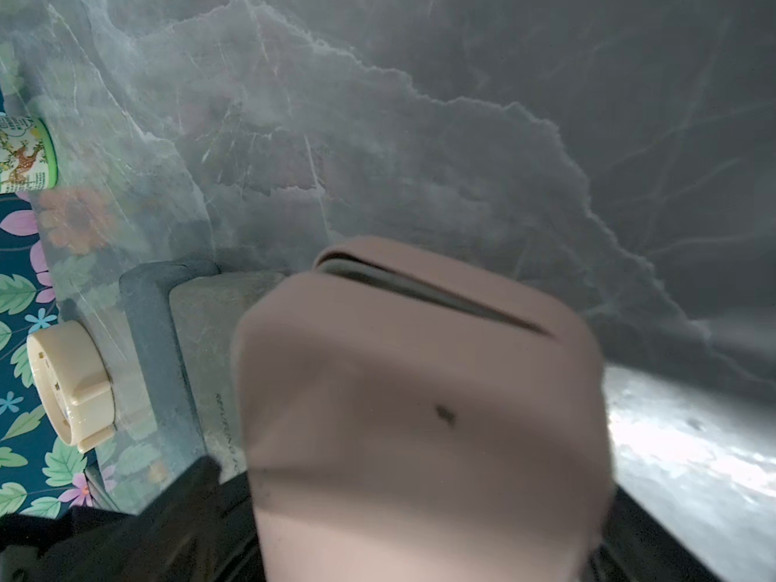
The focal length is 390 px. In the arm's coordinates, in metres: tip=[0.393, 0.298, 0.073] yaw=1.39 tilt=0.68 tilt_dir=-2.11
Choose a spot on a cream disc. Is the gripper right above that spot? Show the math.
Cream disc: at (69, 392)
Where the gripper would land: (479, 373)
Gap right in the image ≈ -0.402 m
Gap up in the image ≈ -0.144 m
Image right, in the arm's axes = (cos(yaw), sin(yaw)) = (cos(1.39), sin(1.39)) = (0.180, 0.984)
Image up, in the arm's axes = (-sin(yaw), cos(yaw)) = (-0.984, 0.180)
Move = gap right × image right + gap up × image up = -0.402 × (0.180, 0.984) + (-0.144) × (-0.984, 0.180) = (0.069, -0.421) m
Goal = tip + move = (0.393, 0.298) + (0.069, -0.421) = (0.462, -0.123) m
Length of the move = √(0.069² + (-0.421)²) = 0.427 m
Lined up (within 0.02 m)? 0.427 ≥ 0.02, so no
